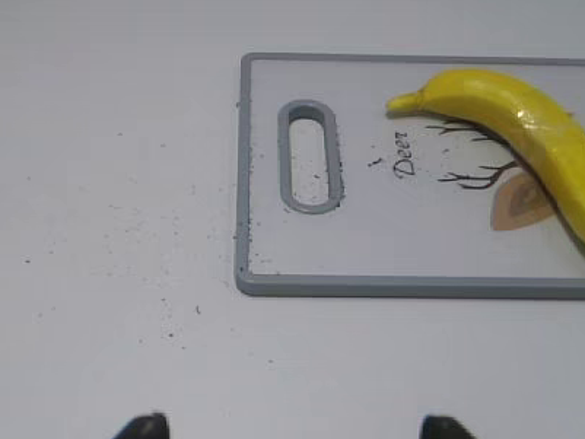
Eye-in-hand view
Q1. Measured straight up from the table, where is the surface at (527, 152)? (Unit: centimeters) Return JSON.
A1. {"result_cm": 1.9}

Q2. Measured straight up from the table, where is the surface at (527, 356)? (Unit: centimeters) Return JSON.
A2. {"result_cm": 0.0}

